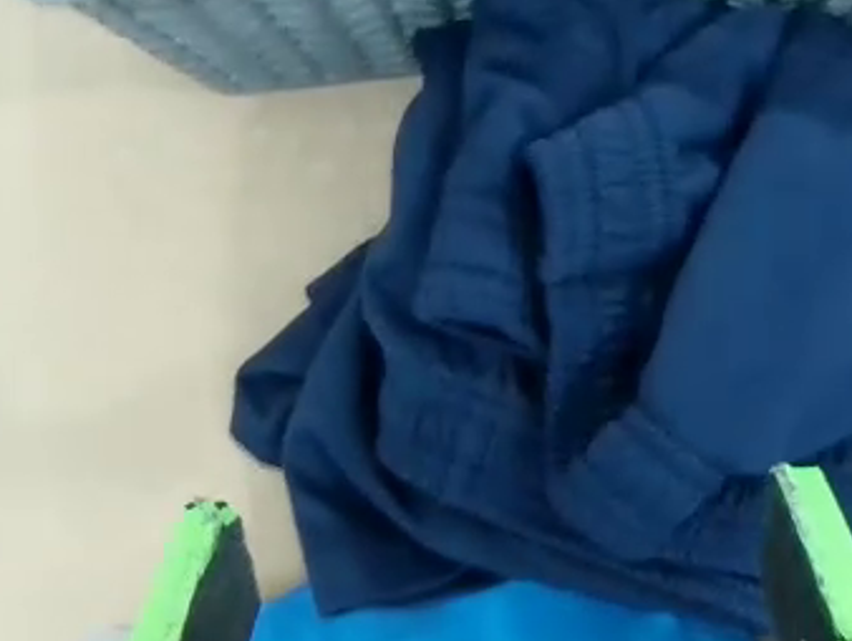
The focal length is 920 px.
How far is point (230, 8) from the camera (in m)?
0.245
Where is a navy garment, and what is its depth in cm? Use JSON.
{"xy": [704, 243], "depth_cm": 22.5}
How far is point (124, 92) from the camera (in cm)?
33.7
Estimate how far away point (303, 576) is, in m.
0.320
